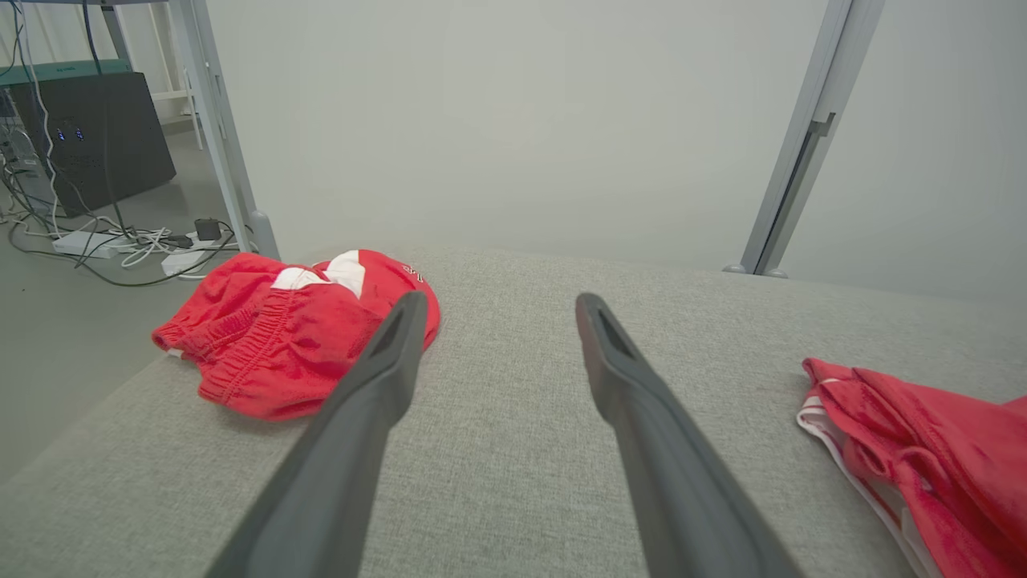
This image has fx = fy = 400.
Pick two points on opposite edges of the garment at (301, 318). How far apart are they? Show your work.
True size ≈ 16.6 cm
Opposite edges: (201, 376), (399, 262)
Size in the image = sqrt((399 - 201)^2 + (376 - 262)^2) = 228 px
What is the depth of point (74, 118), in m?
1.304
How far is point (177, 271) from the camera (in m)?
1.091
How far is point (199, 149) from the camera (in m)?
2.249
